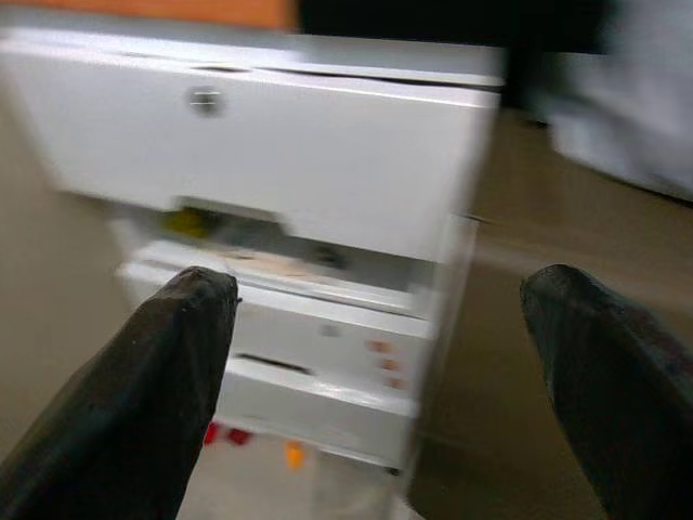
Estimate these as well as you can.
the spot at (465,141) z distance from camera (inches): 12.4
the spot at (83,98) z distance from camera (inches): 14.4
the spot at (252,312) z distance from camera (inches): 21.3
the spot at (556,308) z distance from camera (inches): 3.3
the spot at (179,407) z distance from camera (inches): 2.7
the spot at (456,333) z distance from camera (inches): 9.3
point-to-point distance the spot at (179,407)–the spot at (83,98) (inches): 15.3
